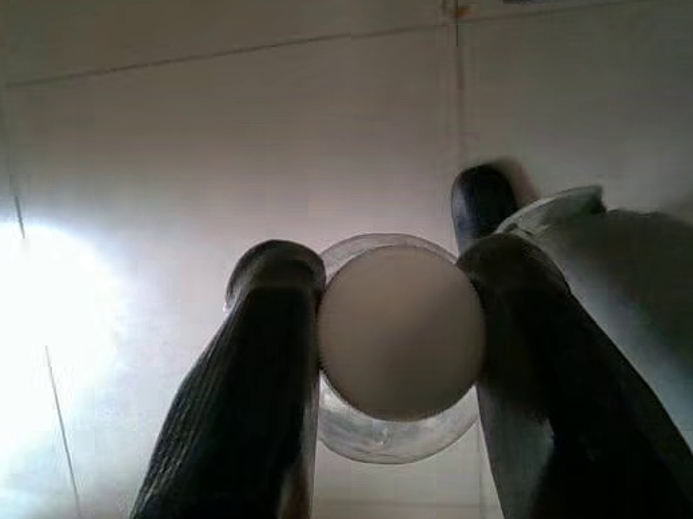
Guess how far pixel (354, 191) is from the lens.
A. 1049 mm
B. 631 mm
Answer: B
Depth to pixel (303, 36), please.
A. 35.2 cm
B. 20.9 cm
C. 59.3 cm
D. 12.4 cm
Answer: C
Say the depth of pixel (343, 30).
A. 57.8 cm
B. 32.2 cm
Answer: A
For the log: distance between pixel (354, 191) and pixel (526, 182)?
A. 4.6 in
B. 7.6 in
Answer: B
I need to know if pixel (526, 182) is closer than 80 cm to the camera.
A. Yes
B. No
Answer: A
